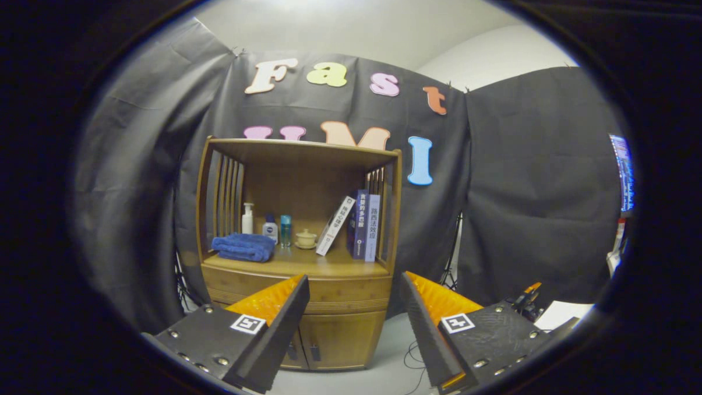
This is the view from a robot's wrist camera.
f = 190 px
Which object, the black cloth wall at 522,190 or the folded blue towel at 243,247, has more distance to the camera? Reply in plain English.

From the camera's viewpoint, the farther of the black cloth wall at 522,190 and the folded blue towel at 243,247 is the black cloth wall.

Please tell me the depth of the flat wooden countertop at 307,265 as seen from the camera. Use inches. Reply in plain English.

In camera coordinates, the flat wooden countertop at 307,265 has a depth of 20.5 in.

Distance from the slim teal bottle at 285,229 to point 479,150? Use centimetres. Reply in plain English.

The distance from point 479,150 to the slim teal bottle at 285,229 is 122.3 cm.

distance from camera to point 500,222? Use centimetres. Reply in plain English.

The camera is separated from point 500,222 by 77.3 cm.

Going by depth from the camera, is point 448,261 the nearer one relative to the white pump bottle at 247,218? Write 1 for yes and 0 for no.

0

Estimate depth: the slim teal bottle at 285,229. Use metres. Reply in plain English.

From the viewpoint of this photo, the slim teal bottle at 285,229 is 0.695 m away.

